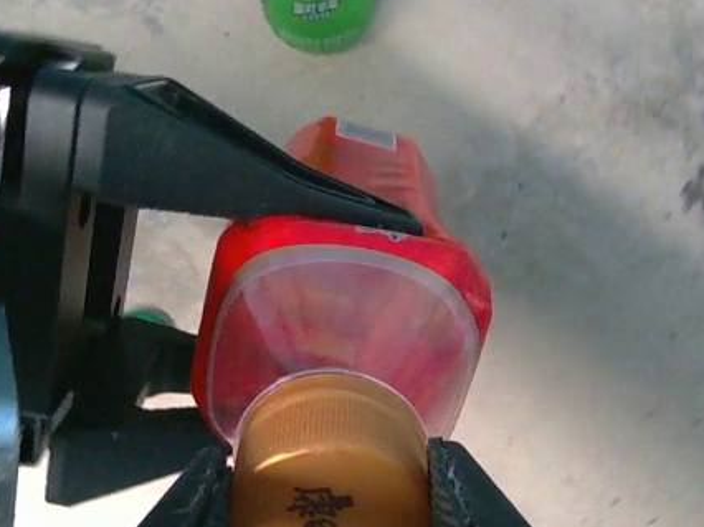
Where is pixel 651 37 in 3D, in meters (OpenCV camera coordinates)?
(0.175, -0.132, 0.383)

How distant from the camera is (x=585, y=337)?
1.091ft

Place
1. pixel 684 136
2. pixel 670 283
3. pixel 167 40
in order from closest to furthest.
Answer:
pixel 670 283
pixel 684 136
pixel 167 40

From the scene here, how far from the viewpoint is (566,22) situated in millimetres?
389

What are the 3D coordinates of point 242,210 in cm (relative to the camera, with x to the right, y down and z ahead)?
(-2.3, -1.1, 13.3)

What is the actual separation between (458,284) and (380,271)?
0.062 feet

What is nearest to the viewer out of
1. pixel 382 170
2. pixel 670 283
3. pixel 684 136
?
pixel 382 170

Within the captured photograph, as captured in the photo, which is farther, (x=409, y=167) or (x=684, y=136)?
(x=684, y=136)

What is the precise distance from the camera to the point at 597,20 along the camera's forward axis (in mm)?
388

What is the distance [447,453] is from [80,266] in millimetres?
95

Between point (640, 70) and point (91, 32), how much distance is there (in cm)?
33.4

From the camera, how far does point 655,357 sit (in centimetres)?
32.8

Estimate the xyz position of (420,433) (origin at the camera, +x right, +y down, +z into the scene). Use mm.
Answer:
(10, 26, 98)

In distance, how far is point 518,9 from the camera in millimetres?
393

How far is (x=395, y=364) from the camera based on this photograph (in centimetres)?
12.3

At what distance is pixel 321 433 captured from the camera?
8.8 centimetres

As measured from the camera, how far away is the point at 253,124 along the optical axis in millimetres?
377

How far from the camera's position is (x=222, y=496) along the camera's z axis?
8.7cm

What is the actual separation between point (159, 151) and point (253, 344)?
0.04 m

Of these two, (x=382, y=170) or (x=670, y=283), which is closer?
(x=382, y=170)

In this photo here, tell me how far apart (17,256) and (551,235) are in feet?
0.93

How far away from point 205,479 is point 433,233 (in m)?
0.09

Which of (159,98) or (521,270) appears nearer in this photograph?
(159,98)
